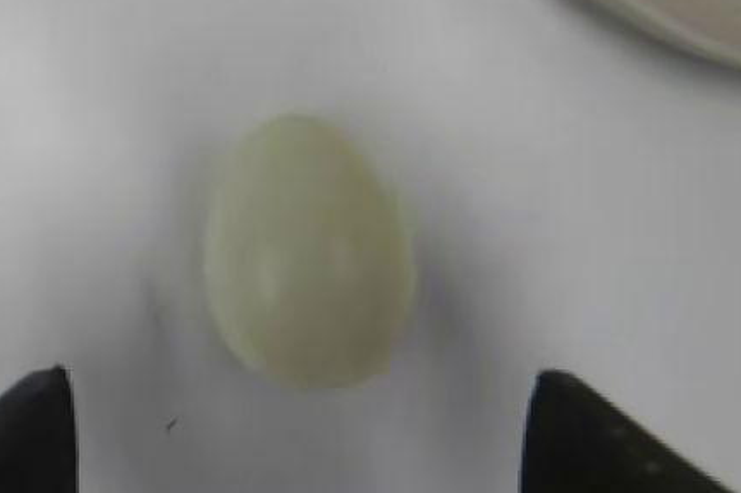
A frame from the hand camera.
How far do the fingertips need to slide left or right to match up with the egg (cm)? 0.2 centimeters to the right
How far forward of the tool tip is the egg, along the tool axis (cm)? 5.3 centimeters
